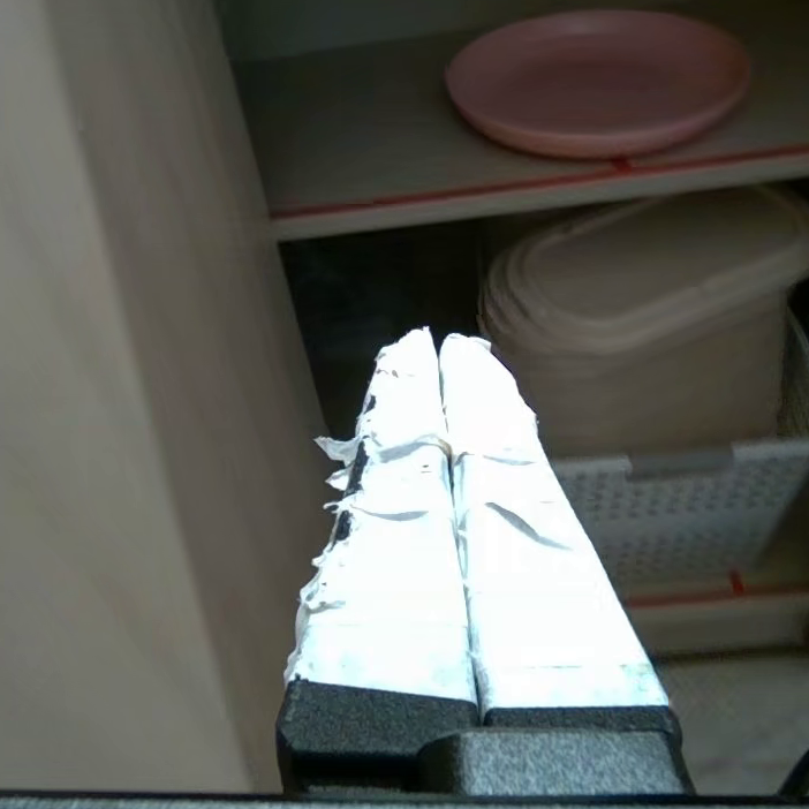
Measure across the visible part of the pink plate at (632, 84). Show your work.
Physical size ~ 19.5 cm
Edges: (446, 84), (747, 84)
Size in pixels = 747 - 446 = 301 px
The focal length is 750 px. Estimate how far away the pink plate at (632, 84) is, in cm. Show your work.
Depth = focal length * physical size / size in pixels = 750 * 19.5 / 301 = 48.6 cm
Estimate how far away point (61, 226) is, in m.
0.20
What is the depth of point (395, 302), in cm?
102.8
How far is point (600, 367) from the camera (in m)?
0.53
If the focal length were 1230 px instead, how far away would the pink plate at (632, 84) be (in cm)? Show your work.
Depth = focal length * physical size / size in pixels = 1230 * 19.5 / 301 = 79.7 cm
